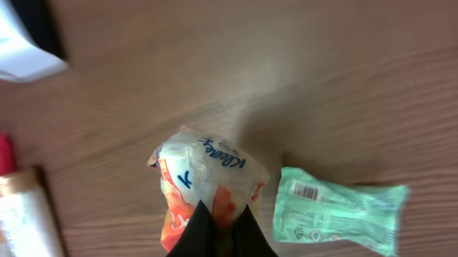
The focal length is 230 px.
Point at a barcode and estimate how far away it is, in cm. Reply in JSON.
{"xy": [305, 191], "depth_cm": 25.0}
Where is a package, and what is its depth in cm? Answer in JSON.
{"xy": [212, 173], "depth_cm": 8.8}
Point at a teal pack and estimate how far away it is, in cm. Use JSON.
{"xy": [326, 211], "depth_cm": 24.4}
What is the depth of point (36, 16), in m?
0.281
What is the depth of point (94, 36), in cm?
30.0
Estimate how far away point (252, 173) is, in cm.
9.2
